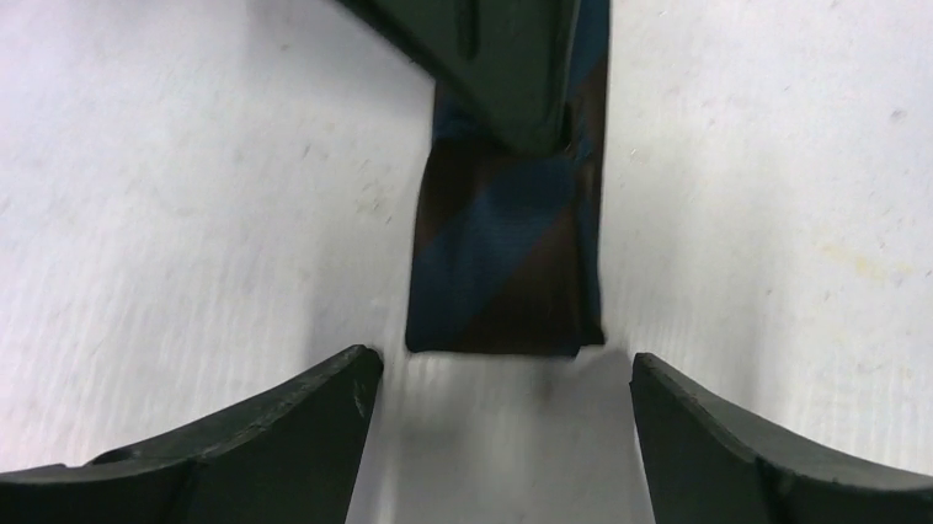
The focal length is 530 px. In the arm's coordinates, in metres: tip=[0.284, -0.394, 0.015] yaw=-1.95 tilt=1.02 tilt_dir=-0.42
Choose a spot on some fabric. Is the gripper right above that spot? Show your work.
Fabric: pixel (505, 292)
Going straight down, the gripper lands at: (500, 362)
Gap right in the picture: about 0.000 m
Gap up in the picture: about 0.018 m
Picture right, in the arm's axes = (cos(yaw), sin(yaw)) = (cos(-1.95), sin(-1.95)) = (-0.370, -0.929)
Picture up, in the arm's axes = (-sin(yaw), cos(yaw)) = (0.929, -0.370)
Move = gap right * picture right + gap up * picture up = 0.000 * (-0.370, -0.929) + 0.018 * (0.929, -0.370) = (0.017, -0.007) m
Goal = tip + move = (0.284, -0.394) + (0.017, -0.007) = (0.301, -0.401) m
Distance to move = sqrt(0.017^2 + (-0.007)^2) = 0.018 m
Lined up (within 0.02 m)? 0.018 < 0.02, so yes
